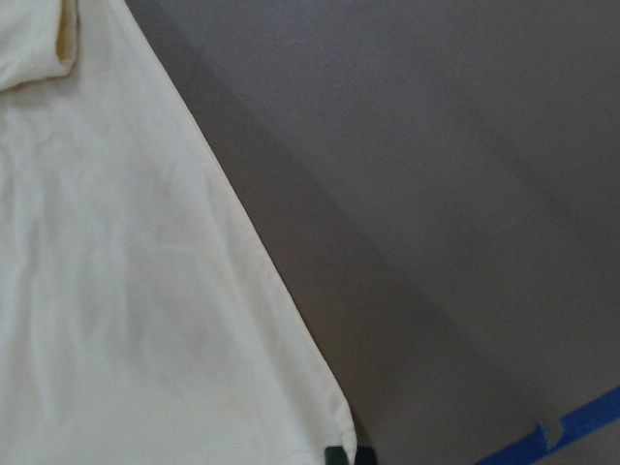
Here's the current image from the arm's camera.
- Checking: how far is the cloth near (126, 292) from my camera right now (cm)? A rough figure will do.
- 21 centimeters, roughly.
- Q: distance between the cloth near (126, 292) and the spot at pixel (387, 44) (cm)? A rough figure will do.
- My estimate is 17 centimeters.
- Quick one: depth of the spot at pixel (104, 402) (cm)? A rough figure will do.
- Around 21 centimeters.
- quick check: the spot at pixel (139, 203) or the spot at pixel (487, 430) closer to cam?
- The spot at pixel (487, 430) is nearer.
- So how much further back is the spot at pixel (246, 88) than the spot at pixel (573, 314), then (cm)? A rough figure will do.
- Depth difference is 3 centimeters.
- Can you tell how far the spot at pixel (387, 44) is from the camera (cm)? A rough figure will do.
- I'd say 20 centimeters.
